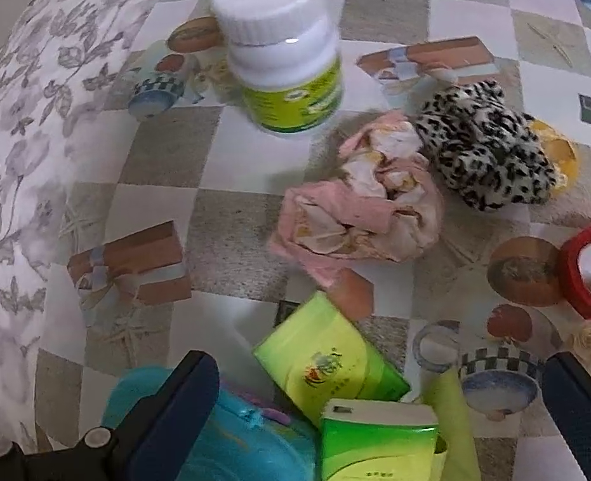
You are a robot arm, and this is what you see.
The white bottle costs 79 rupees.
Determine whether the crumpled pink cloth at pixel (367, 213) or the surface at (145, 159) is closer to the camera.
crumpled pink cloth at pixel (367, 213)
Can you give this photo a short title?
Small items on a patterned tablecloth
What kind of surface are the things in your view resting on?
They are on a tablecloth with a grey and white checked pattern and printed pictures.
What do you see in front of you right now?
I see a white bottle with a green label, crumpled pink and black-and-white spotted fabric items, two green boxes and a teal object between my gripper's dark fingers.
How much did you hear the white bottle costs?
79 rupees
